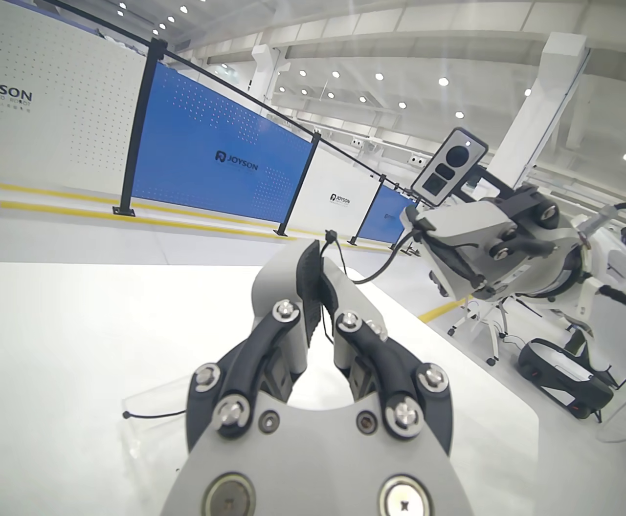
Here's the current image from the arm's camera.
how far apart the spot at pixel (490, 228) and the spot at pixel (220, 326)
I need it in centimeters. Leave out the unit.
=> 33.4
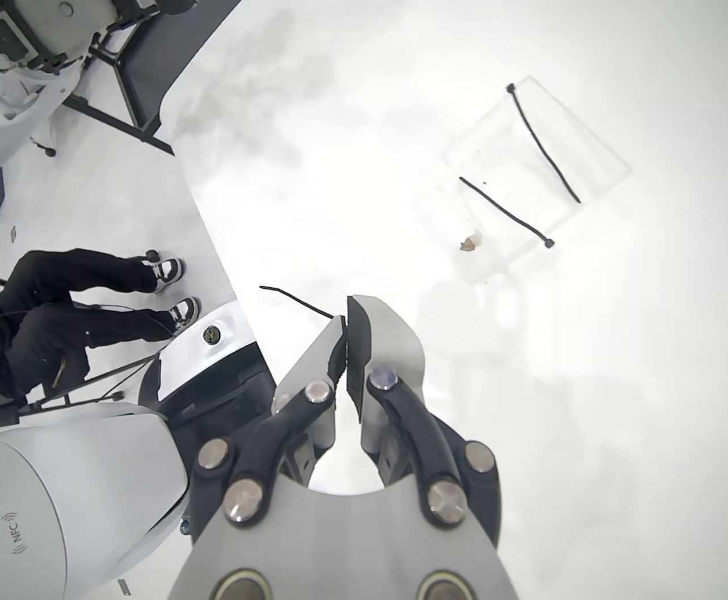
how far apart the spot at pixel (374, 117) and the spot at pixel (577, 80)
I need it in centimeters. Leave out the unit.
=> 16.9
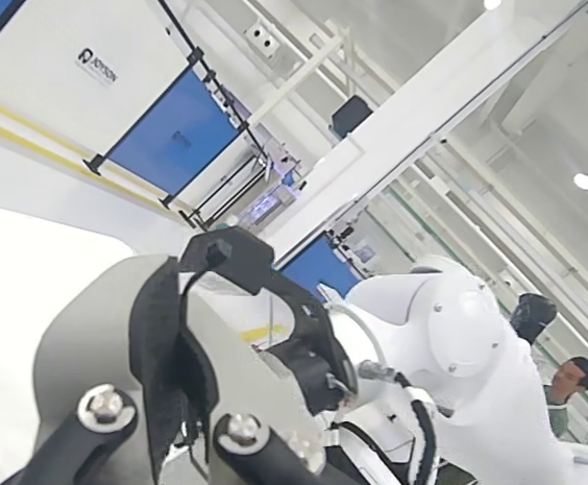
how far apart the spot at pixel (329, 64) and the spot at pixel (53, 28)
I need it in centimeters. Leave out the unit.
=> 399.6
